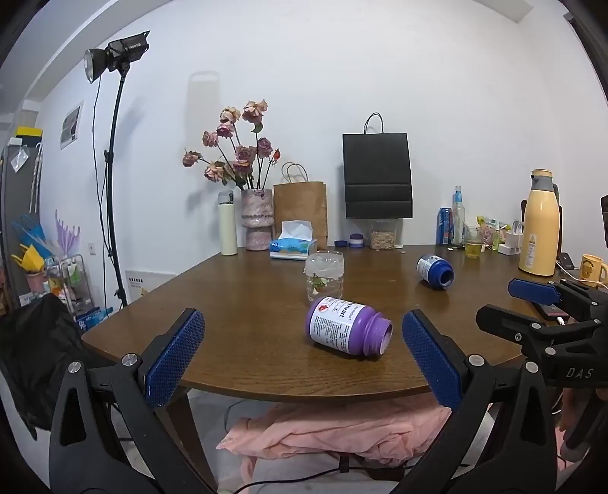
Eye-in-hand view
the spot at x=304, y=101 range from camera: 87 cm
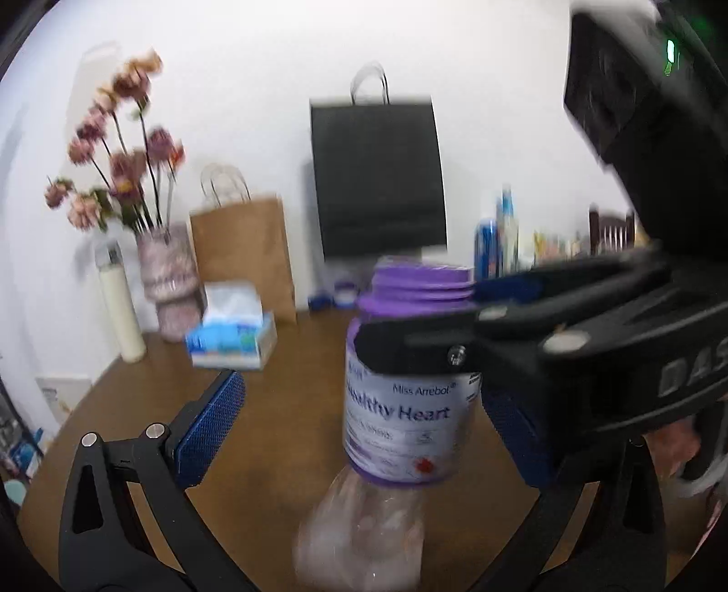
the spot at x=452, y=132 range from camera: 63 cm
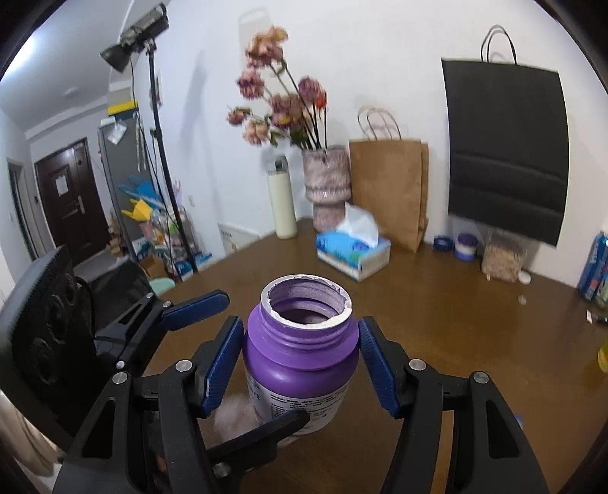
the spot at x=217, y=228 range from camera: 145 cm
